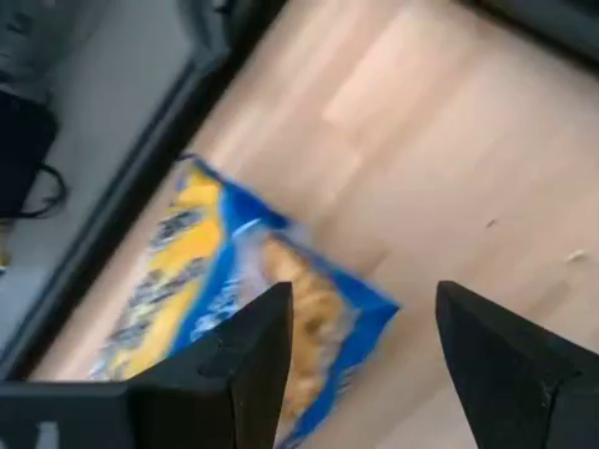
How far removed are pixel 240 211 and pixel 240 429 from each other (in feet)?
0.34

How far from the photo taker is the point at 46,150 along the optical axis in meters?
2.15

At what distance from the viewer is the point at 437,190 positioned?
164mm

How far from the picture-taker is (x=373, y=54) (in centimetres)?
19.3

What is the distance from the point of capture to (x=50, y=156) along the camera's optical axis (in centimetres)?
215.8

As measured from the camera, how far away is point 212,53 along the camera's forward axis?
8.48 inches

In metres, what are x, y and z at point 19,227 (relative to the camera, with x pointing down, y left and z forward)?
(0.018, 1.524, 2.321)

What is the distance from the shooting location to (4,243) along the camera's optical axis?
2.34 meters

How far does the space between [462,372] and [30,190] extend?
247.3 centimetres

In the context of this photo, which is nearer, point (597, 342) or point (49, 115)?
point (597, 342)

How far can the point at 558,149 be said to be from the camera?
0.456 feet

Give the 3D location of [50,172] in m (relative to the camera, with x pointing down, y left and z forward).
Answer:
(-0.257, 1.231, 2.103)

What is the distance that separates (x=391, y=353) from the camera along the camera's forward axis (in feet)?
0.54

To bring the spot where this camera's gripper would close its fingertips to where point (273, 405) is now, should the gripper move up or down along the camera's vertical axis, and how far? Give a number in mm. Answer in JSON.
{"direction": "down", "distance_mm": 19}

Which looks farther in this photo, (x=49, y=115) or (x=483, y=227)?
(x=49, y=115)

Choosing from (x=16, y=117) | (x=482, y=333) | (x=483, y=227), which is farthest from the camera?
(x=16, y=117)

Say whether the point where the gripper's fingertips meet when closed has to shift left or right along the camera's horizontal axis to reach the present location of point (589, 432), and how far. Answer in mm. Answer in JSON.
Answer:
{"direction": "right", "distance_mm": 20}

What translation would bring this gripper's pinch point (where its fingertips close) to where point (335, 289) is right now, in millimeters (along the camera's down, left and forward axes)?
(3, 7, 25)

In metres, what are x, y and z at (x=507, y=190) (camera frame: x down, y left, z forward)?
(-0.013, -0.079, 0.147)

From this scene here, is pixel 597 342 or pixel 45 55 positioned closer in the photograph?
pixel 597 342

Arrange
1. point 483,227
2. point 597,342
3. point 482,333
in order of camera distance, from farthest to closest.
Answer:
point 483,227
point 597,342
point 482,333

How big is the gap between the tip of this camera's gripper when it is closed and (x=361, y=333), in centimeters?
3.1

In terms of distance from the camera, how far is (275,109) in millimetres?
227

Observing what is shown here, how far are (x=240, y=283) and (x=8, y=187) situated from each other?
236.8 cm

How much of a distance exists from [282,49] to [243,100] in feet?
0.12

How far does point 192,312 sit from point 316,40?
0.15m
